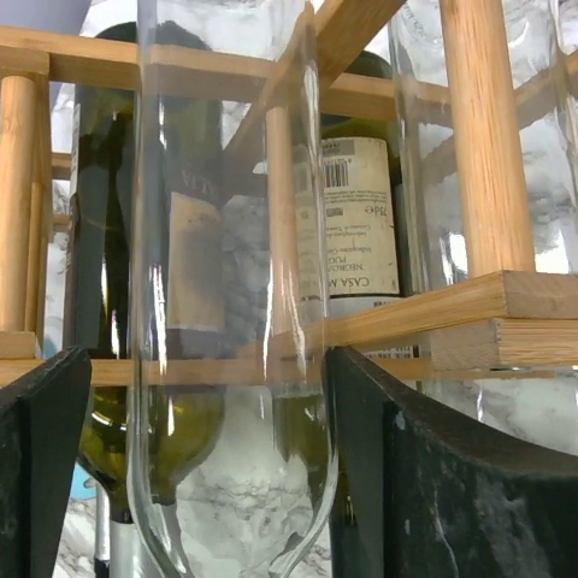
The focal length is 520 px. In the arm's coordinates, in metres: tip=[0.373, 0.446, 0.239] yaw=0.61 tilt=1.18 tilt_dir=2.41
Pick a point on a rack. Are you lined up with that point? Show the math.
Rack: at (487, 301)
Where the gripper would land if it went straight down: (212, 358)
Offset right in the picture: about 0.073 m
Offset up in the picture: about 0.003 m
Picture right, in the arm's axes = (cos(yaw), sin(yaw)) = (cos(0.61), sin(0.61)) = (0.820, 0.573)
Picture up, in the arm's axes = (-sin(yaw), cos(yaw)) = (-0.573, 0.820)
Move = offset right * picture right + offset up * picture up = 0.073 * (0.820, 0.573) + 0.003 * (-0.573, 0.820) = (0.058, 0.044) m
Target = tip + move = (0.373, 0.446) + (0.058, 0.044) = (0.431, 0.490) m
Distance to move = sqrt(0.058^2 + 0.044^2) = 0.073 m
Lined up (within 0.02 m)? 0.073 >= 0.02, so no
